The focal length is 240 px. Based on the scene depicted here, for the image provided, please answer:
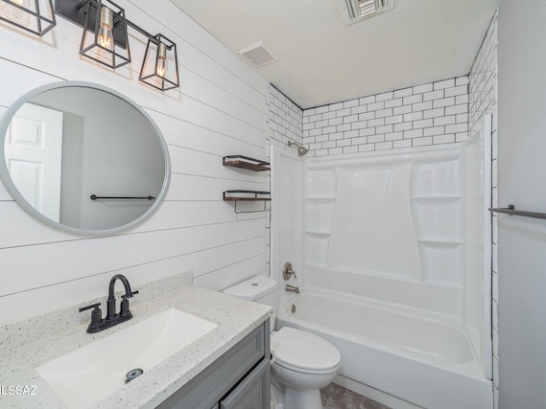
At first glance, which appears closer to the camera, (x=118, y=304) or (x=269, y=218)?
(x=118, y=304)

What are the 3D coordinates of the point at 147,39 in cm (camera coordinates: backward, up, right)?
(-120, 87, -66)

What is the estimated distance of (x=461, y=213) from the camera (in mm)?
2185

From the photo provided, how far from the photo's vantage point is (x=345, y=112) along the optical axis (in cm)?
269

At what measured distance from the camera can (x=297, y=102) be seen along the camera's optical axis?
108 inches

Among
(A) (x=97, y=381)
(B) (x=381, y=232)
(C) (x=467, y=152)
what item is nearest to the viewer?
(A) (x=97, y=381)

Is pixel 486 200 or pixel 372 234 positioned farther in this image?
pixel 372 234

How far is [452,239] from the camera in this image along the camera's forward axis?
222 centimetres

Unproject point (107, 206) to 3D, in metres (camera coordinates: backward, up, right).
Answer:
(-1.03, -0.01, -0.75)

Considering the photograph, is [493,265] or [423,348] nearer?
[493,265]

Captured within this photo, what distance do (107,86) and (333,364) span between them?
1947 millimetres

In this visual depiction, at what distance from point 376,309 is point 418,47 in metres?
2.28

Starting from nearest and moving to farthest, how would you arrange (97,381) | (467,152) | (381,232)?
1. (97,381)
2. (467,152)
3. (381,232)

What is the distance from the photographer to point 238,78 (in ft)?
6.04

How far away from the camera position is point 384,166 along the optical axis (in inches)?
97.4

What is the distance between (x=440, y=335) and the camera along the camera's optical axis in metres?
2.11

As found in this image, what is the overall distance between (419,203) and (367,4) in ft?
5.68

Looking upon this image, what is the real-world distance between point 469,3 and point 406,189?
1.40 metres

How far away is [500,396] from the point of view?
1.37 meters

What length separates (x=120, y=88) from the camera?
3.56ft

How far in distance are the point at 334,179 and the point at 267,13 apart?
1714 mm

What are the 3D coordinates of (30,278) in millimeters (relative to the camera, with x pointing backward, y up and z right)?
(-796, -265, -873)

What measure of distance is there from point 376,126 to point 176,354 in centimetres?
262
